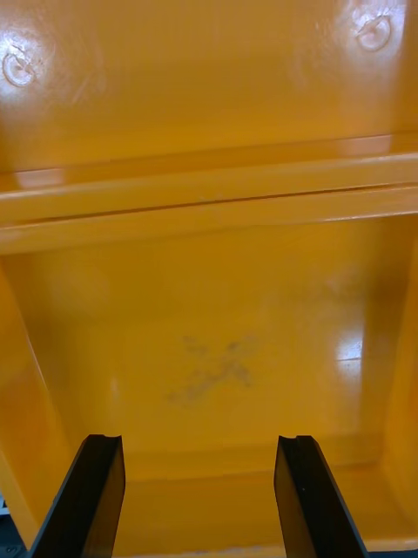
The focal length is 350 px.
(1) What is the distance between the camera and the surface at <226, 426>? No need to be exact. Write numbers in words.
Solution: Thirty-one centimetres.
(2) Compute the depth of the surface at <42, 283> in camera coordinates. No need to be exact. Write numbers in words.
Solution: Twenty-five centimetres.
(3) Say the depth of the surface at <184, 96>. No need to be exact. Write numbers in words.
Solution: Twenty-one centimetres.
(4) Work out whether the surface at <194, 270> or the surface at <177, 470> is the more distant one.
Solution: The surface at <177, 470>.
(5) For this image, determine the depth of the surface at <249, 90>. No need to be exact. Write numbers in words.
Solution: Twenty centimetres.
